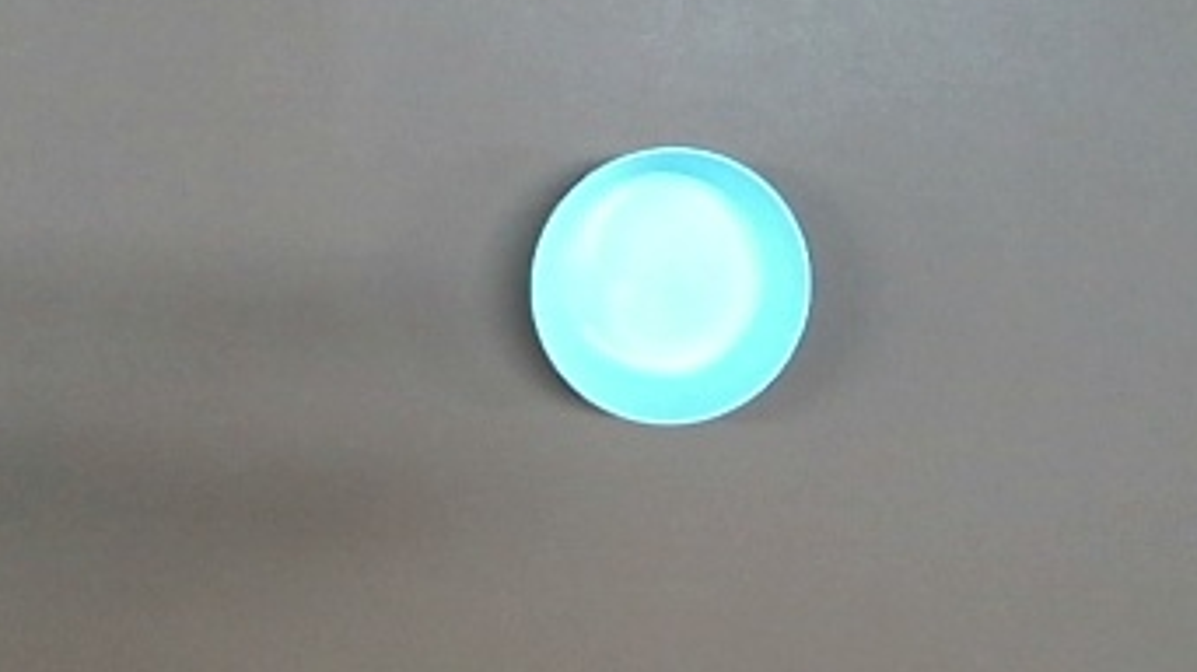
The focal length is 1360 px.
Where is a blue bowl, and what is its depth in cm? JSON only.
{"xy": [673, 257], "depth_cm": 60.9}
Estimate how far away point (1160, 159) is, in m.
0.611
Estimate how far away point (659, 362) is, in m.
0.618
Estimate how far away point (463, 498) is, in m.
0.638
